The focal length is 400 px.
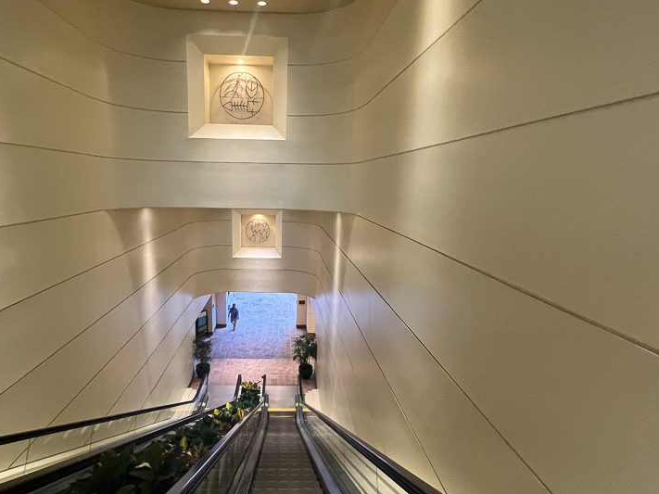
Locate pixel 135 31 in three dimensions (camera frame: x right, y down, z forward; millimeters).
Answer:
(-2592, -2848, 5231)

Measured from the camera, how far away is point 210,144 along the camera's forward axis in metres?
5.81

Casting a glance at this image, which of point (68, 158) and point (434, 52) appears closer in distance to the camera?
point (434, 52)

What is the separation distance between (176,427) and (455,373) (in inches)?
135

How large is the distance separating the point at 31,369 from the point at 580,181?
4.10 meters

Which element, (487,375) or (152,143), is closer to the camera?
(487,375)

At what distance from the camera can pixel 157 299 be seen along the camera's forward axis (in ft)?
22.8

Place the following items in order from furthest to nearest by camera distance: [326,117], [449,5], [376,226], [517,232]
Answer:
[326,117] > [376,226] > [449,5] > [517,232]

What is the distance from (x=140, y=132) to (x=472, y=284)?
5.08m

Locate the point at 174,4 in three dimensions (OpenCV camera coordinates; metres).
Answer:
(-2.08, -3.22, 5.31)

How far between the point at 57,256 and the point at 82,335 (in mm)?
1030

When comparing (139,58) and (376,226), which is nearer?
(376,226)

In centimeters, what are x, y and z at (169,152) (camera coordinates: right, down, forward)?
(-232, -135, 563)

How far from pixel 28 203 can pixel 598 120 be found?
13.1 feet

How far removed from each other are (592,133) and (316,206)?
4.89 metres

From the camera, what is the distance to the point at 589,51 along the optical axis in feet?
4.26

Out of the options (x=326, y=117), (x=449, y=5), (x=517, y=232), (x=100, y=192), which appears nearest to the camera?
(x=517, y=232)

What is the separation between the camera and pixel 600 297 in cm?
119

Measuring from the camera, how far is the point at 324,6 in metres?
5.53

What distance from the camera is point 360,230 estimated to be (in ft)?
16.2

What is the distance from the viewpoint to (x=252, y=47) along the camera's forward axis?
19.1 ft

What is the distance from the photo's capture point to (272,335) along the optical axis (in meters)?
15.1

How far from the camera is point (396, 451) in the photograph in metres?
3.23
